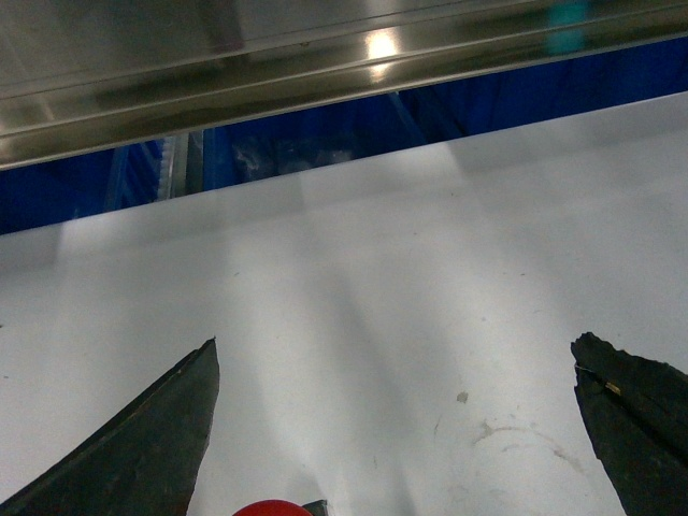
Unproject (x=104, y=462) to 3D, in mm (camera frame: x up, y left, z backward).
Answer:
(-30, 38, -67)

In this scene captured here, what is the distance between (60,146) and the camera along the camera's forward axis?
207 mm

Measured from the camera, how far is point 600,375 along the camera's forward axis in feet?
0.287

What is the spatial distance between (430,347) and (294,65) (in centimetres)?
15.9

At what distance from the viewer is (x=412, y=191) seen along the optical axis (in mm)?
280

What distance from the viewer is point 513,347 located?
0.223 m

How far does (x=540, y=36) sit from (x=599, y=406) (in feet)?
0.689

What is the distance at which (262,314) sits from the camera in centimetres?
23.9

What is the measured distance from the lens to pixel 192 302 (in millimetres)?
245

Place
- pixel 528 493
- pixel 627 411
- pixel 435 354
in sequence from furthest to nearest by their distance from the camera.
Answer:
1. pixel 435 354
2. pixel 528 493
3. pixel 627 411

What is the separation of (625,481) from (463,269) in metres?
0.170

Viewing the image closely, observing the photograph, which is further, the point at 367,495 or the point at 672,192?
the point at 672,192

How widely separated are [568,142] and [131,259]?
296 millimetres

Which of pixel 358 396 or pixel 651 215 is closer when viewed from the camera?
pixel 358 396

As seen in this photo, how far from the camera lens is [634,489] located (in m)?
0.081

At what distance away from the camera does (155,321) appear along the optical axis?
24.0 centimetres

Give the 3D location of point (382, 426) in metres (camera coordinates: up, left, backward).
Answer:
(-0.074, -0.014, -0.205)

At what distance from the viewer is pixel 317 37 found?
0.714 ft

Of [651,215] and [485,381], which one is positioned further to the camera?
[651,215]

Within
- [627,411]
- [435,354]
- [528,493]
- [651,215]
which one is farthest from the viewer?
[651,215]

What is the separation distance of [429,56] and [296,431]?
19.9 cm

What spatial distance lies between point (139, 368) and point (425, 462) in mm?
151

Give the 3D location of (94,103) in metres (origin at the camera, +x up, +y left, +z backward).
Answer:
(0.083, 0.130, -0.217)
